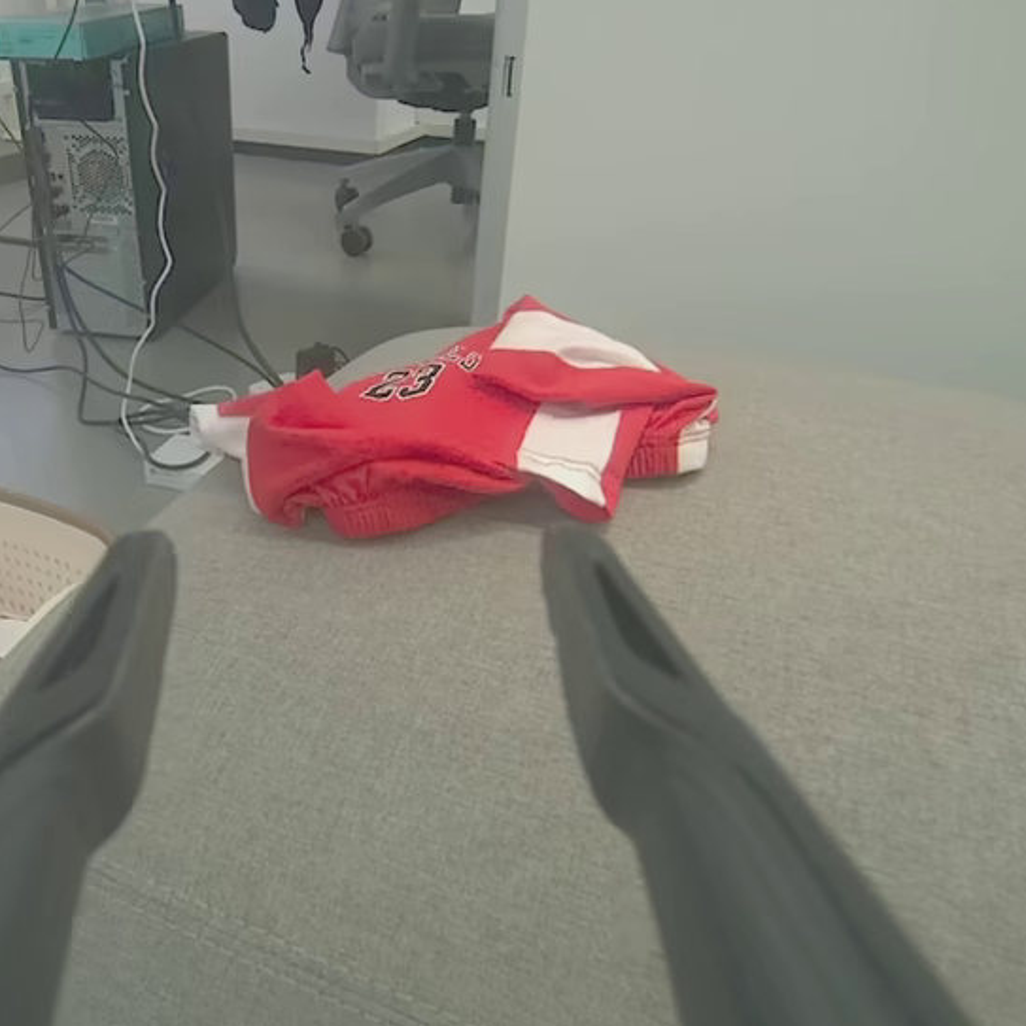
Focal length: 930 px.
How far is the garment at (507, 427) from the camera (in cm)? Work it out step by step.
Physical span ≈ 19.4 cm
Edge pixels: (258, 510), (674, 372)
Span in the image = √((674 − 258)² + (510 − 372)²) = 438 px
Distance = focal length × physical span / span in the image = 930 × 19.4 / 438 = 41.2 cm
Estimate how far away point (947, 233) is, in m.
0.783
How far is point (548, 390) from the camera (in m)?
0.414
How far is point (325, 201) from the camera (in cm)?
262.3
